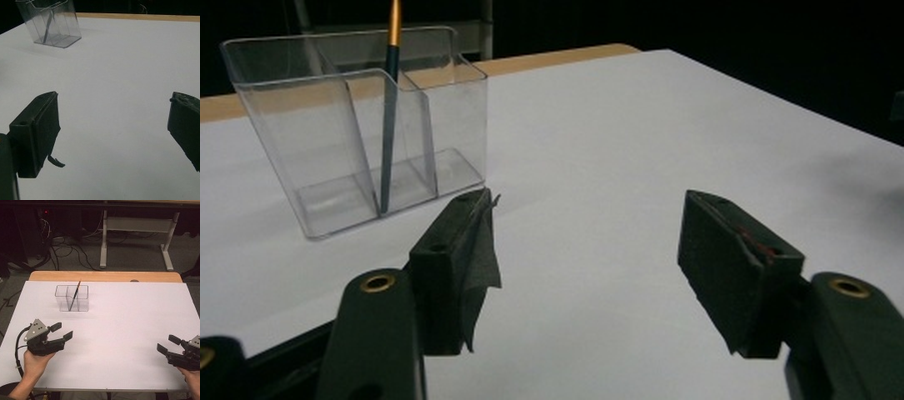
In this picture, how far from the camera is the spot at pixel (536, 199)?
The depth is 28.1cm.
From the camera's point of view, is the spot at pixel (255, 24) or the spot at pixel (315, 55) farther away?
The spot at pixel (255, 24), it's more distant.
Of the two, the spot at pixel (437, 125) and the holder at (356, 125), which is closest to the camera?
The holder at (356, 125) is closer.
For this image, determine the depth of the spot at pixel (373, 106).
19.7cm from the camera.
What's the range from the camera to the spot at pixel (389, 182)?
23.3cm from the camera.
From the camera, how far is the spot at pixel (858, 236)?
Its depth is about 29.7cm.
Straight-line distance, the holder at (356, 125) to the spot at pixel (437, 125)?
About 4.8cm.
